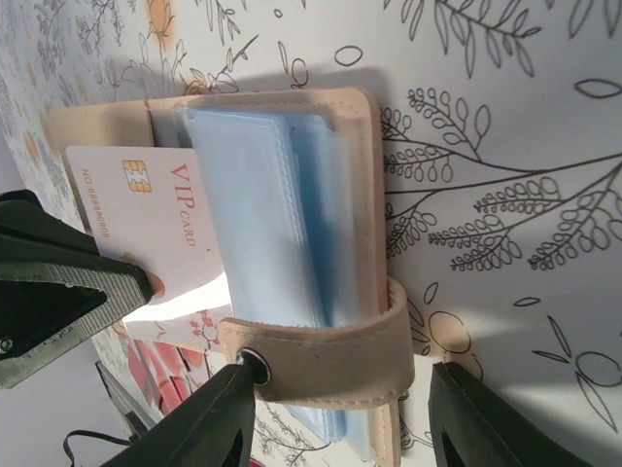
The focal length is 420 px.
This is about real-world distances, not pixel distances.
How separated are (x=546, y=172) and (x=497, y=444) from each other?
0.040m

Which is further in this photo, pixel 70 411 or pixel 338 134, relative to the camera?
pixel 70 411

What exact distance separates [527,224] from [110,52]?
0.190 metres

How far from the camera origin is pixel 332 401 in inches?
3.50

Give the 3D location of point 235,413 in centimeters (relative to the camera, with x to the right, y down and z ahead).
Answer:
(-1.4, 3.5, 8.1)

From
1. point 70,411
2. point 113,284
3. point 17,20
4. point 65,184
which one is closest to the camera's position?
point 113,284

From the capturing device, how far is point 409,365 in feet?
0.297

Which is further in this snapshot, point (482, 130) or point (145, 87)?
point (145, 87)

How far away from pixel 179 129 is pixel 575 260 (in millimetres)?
125

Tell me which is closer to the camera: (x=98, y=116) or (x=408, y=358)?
(x=408, y=358)

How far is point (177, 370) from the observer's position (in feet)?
0.936

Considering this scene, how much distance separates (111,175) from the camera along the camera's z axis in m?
0.148

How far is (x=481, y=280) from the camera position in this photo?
7.7cm

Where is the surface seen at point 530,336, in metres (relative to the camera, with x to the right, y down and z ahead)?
(0.040, 0.019, 0.073)

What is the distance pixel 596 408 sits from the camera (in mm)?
67

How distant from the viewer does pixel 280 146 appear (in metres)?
0.090

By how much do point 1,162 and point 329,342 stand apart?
0.775m

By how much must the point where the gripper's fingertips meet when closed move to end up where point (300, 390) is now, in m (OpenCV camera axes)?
(-0.011, 0.000, -0.003)

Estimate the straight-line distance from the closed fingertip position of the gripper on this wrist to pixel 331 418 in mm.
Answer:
33

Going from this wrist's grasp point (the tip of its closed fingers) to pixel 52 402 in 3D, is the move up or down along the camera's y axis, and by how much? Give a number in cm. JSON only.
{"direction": "down", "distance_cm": 25.3}

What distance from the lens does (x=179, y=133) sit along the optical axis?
0.145m

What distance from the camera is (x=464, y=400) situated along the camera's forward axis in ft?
0.232

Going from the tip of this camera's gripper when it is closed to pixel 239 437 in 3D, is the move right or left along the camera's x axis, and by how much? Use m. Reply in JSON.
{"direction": "left", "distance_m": 0.023}

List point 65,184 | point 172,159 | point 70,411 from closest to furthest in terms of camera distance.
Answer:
point 172,159 < point 65,184 < point 70,411

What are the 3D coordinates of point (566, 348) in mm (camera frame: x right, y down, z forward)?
(44, 20, 68)

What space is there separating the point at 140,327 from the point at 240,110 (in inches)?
4.76
